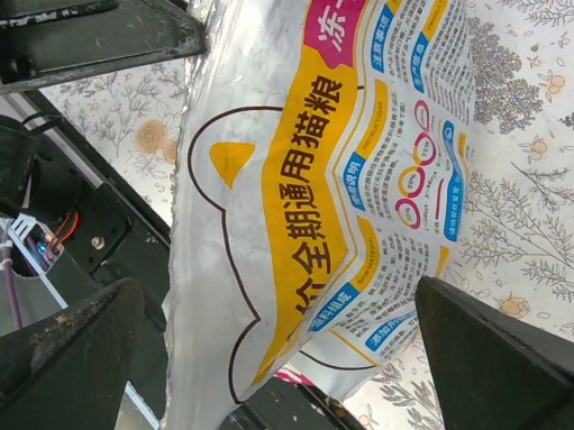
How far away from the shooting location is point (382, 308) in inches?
9.82

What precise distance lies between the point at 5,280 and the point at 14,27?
464 mm

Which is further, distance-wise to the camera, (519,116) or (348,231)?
(519,116)

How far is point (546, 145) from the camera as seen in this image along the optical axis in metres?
0.402

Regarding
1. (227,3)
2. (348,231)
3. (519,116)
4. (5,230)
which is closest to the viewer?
(227,3)

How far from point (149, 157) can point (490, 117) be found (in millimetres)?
346

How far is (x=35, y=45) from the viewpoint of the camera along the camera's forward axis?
0.191 m

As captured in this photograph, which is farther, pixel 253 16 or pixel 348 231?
pixel 348 231

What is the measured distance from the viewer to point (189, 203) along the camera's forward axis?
19.4cm

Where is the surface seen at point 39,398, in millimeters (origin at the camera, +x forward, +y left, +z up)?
(87, 45, -34)

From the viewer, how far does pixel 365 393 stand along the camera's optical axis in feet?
1.311

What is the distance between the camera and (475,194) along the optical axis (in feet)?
1.348

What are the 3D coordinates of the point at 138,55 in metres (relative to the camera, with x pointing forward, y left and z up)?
(0.195, 0.059, 0.064)

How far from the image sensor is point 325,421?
40.4 centimetres

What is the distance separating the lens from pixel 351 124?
0.775ft

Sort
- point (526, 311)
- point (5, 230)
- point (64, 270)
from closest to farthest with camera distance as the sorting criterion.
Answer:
1. point (526, 311)
2. point (64, 270)
3. point (5, 230)

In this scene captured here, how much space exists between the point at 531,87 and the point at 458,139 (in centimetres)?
16.1

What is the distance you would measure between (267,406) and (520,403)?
36.8 cm

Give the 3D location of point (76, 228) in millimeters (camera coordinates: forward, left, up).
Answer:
(534, 233, -15)

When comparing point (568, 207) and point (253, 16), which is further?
point (568, 207)

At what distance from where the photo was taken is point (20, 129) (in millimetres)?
459

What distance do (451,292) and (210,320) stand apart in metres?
0.091

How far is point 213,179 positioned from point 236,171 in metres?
0.012
